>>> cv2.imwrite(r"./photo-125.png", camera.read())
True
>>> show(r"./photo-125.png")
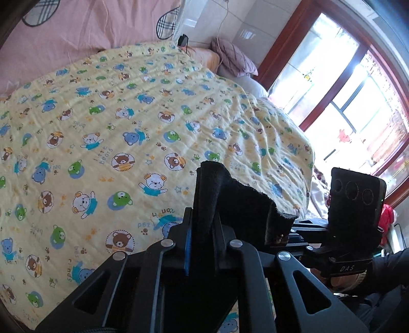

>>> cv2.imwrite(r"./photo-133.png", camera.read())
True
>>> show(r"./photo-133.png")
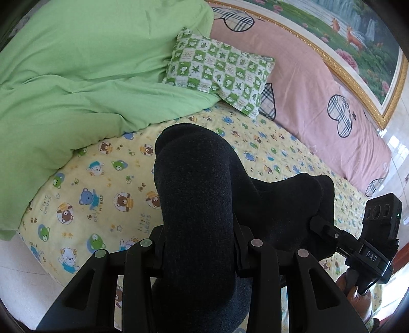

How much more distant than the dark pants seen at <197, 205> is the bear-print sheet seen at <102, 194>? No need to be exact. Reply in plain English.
The bear-print sheet seen at <102, 194> is 4 in farther back.
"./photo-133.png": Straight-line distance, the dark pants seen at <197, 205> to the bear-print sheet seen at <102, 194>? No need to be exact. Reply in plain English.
7 in
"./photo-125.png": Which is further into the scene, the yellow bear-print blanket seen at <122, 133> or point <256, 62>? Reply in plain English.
Point <256, 62> is the farther one.
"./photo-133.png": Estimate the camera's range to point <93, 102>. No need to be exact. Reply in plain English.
9 in, roughly.
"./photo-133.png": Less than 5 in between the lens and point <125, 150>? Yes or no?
No
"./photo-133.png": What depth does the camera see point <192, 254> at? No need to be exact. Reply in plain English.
It's about 3 in away.
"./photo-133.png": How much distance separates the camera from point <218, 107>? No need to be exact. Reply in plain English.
Depth: 20 in.
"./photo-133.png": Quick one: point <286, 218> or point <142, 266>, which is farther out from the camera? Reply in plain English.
Point <286, 218>, it's more distant.
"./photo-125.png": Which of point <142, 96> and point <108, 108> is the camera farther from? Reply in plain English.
Point <142, 96> is farther.
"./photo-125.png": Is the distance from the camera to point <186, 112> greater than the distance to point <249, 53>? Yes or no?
No
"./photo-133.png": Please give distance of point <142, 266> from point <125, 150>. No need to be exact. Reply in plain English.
Around 10 in.
